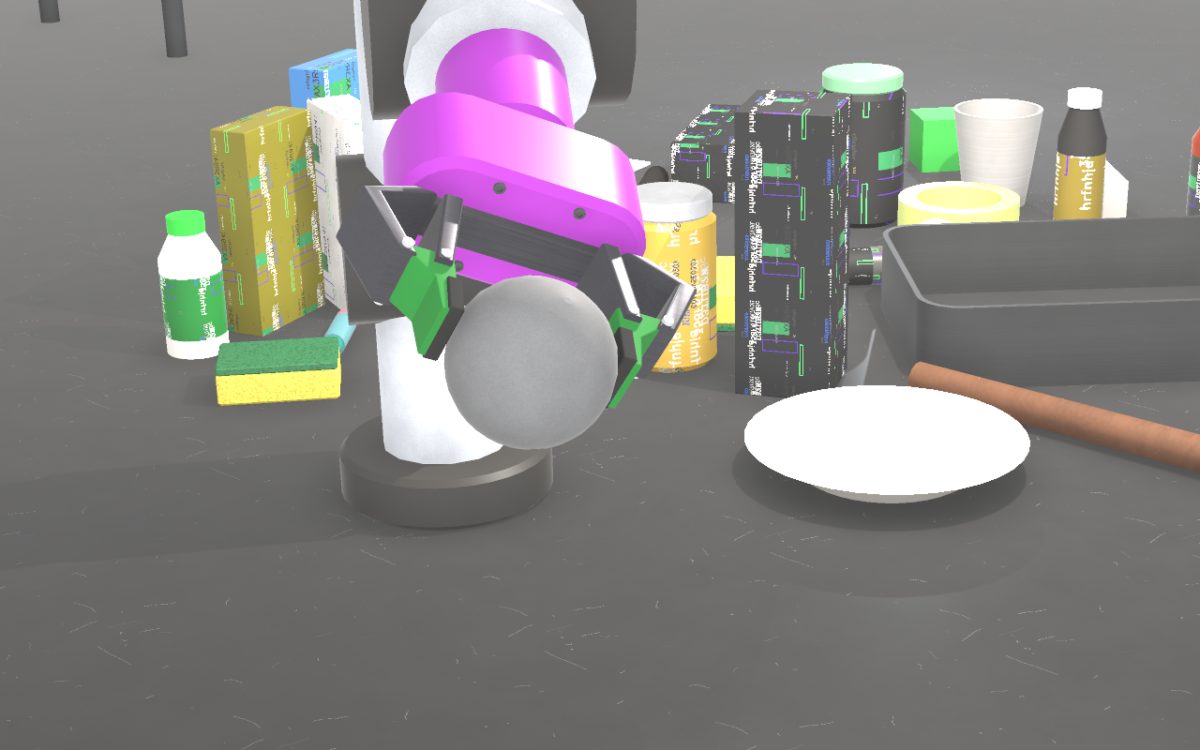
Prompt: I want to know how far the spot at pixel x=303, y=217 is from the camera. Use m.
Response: 1.64 m

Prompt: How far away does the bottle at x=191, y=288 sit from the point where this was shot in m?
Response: 1.55 m

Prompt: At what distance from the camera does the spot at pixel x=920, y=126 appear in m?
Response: 2.04 m

